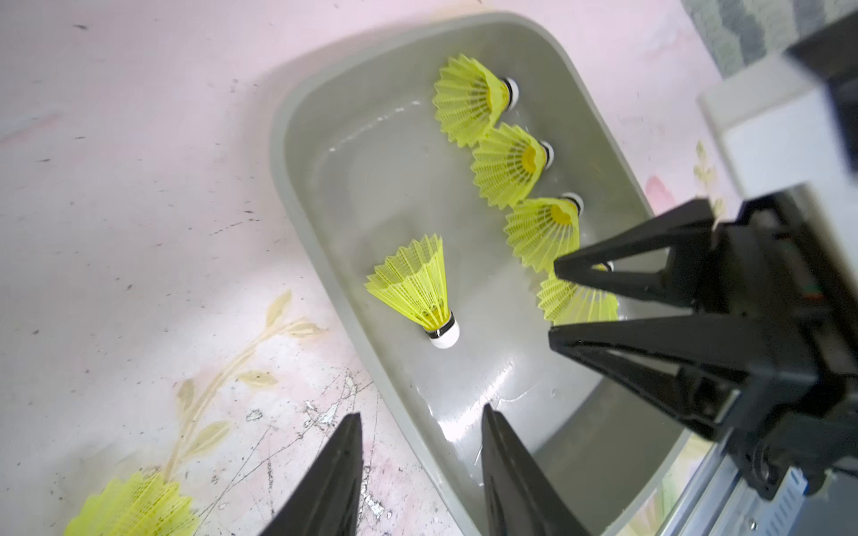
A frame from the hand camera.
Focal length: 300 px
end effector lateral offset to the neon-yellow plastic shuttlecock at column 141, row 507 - 173 millimetres left
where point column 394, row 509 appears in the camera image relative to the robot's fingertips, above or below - below
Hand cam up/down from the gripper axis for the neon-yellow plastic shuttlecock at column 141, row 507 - down
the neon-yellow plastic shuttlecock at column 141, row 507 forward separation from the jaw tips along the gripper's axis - 39 millimetres
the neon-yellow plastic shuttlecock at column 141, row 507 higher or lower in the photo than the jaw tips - lower
